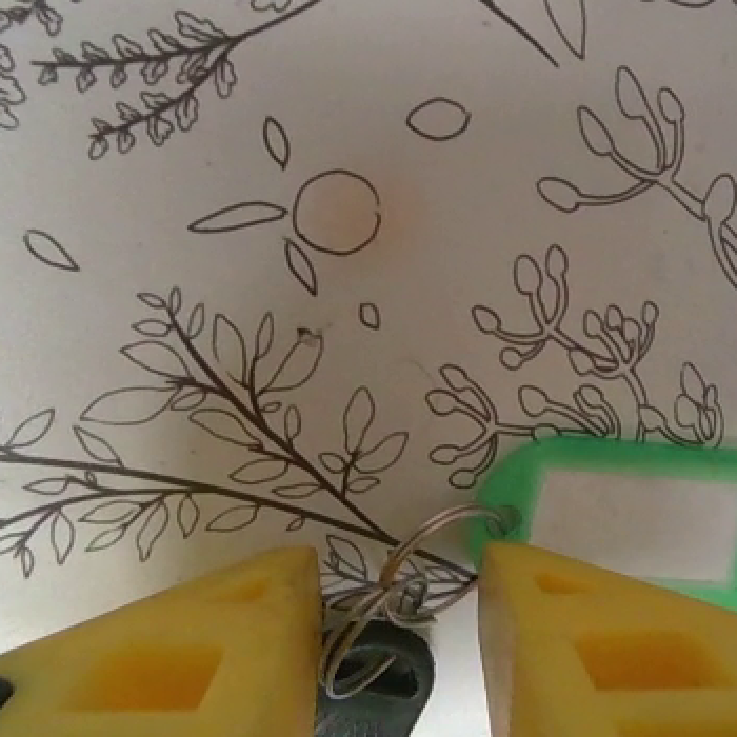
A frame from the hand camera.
Query: How far across, left or right, is the green plastic tag @ x=710, y=523 from the jaws?
Result: 1.6 in right.
Query: What's the z-distance of the green plastic tag @ x=710, y=523 from the camera?
Result: 4.2 in.
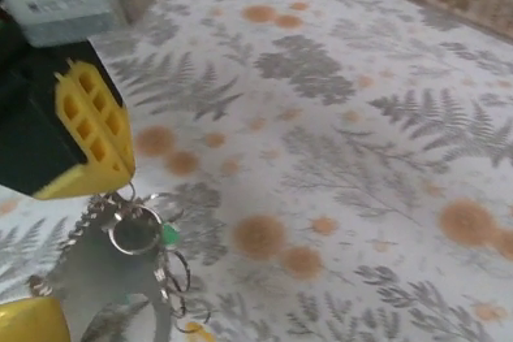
Query: How far across, left or right, is the orange-yellow tag @ x=201, y=340 from the jaws?
Result: 3.0 in left.
Query: What's the z-distance of the orange-yellow tag @ x=201, y=340 from the camera?
Result: 13.7 in.
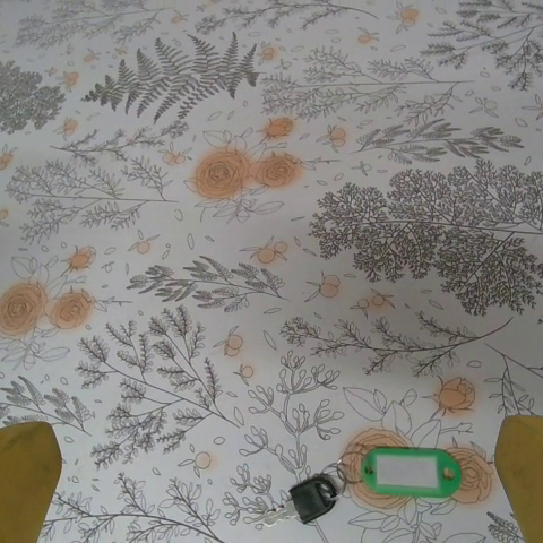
Query: How far across, left or right, is the key @ x=312, y=500 from the jaws?
Result: 0.8 in right.
Query: What's the z-distance of the key @ x=312, y=500 from the camera?
Result: 9.0 in.
